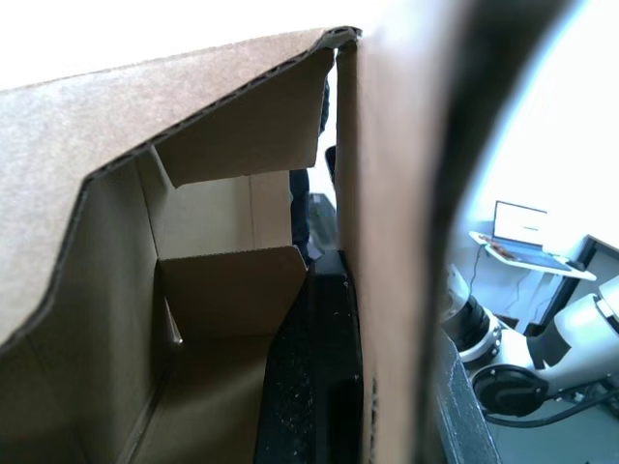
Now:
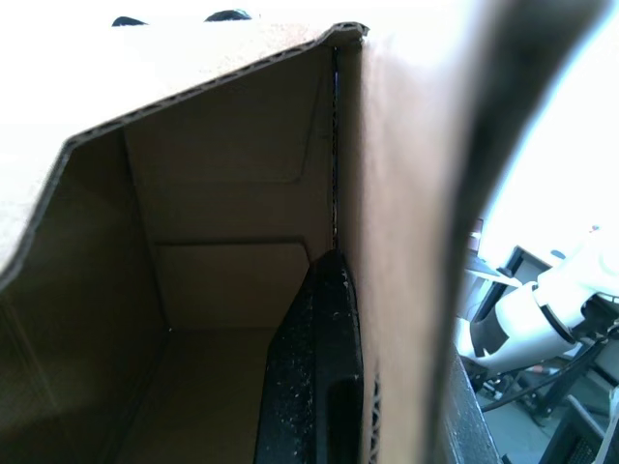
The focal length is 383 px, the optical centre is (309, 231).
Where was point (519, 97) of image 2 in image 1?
on the gripper
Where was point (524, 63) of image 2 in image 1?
on the gripper
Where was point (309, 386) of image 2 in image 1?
on the gripper
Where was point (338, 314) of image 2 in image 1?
on the gripper
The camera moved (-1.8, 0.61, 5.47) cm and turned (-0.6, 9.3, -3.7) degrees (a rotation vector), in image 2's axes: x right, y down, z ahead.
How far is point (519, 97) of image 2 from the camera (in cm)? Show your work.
Match in image 1: it moves with the camera, so can't triangulate
Estimated depth ≈ 4.0 cm
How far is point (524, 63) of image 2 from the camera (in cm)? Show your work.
Match in image 1: it moves with the camera, so can't triangulate
Estimated depth ≈ 4.2 cm
